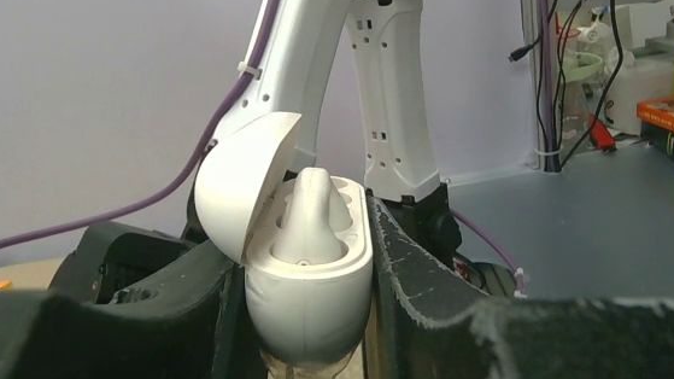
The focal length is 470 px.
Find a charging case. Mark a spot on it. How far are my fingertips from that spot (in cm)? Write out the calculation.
Where the fingertips would meet: pixel (321, 210), depth ≈ 14.8 cm
Charging case: pixel (298, 234), depth ≈ 9.1 cm
Ahead = object depth - fingertip depth = 9.1 - 14.8 = -5.7 cm
Right of the fingertips ≈ -0.1 cm
Down from the fingertips ≈ -0.5 cm
Straight-line distance = √(ahead² + right² + down²) = √((-5.7)² + (-0.1)² + (-0.5)²) = 5.7 cm
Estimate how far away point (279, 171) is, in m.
0.107
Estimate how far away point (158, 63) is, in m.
0.742
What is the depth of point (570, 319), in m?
0.033
